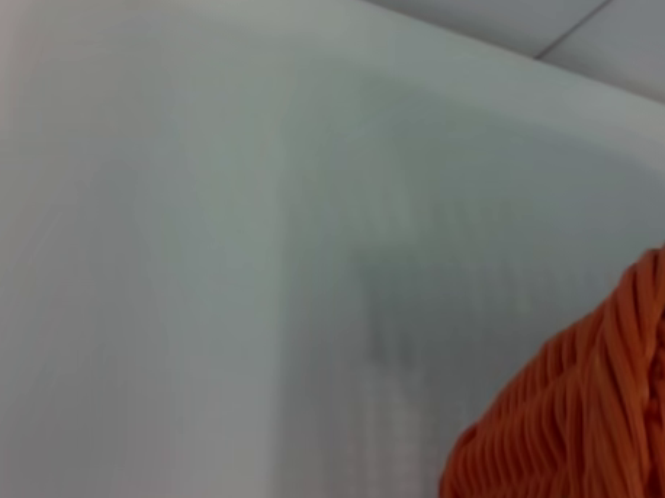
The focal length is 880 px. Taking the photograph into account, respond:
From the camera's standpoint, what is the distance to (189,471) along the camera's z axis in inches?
11.25

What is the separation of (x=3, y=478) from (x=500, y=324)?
0.204 m

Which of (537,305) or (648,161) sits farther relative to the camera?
(648,161)

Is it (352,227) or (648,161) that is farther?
(648,161)

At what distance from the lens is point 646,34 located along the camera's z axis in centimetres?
43.7

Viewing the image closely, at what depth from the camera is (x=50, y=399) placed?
10.74 inches

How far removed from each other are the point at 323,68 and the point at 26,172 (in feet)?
0.446

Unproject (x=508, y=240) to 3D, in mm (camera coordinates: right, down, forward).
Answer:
(78, -4, 392)

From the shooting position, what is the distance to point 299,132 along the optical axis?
357 millimetres

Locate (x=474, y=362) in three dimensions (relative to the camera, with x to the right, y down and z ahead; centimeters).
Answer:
(5.7, 4.6, 35.8)

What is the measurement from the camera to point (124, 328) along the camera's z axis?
29.2 centimetres

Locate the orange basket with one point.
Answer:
[652,445]

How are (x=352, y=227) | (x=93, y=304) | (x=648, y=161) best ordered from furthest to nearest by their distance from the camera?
1. (x=648, y=161)
2. (x=352, y=227)
3. (x=93, y=304)

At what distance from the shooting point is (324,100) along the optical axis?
0.370 metres

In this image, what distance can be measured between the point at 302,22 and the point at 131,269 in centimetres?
14.2

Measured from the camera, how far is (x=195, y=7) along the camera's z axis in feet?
1.162

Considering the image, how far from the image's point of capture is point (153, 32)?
0.340 metres

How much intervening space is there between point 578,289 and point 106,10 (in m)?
0.234
